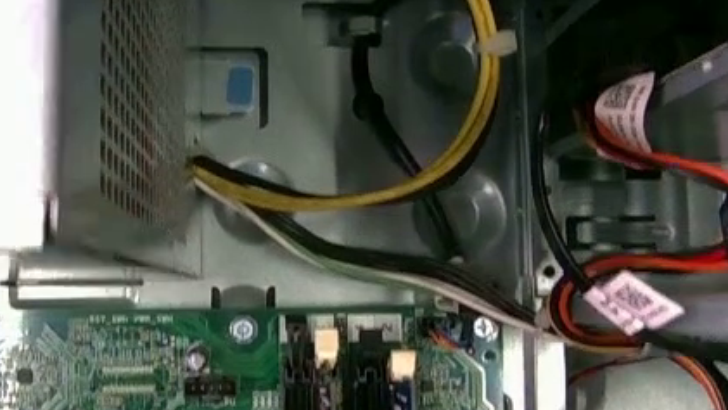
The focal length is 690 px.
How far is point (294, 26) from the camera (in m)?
0.224
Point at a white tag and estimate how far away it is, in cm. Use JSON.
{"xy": [621, 106], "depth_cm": 15.6}
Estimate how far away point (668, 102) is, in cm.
15.5
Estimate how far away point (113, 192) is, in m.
0.094
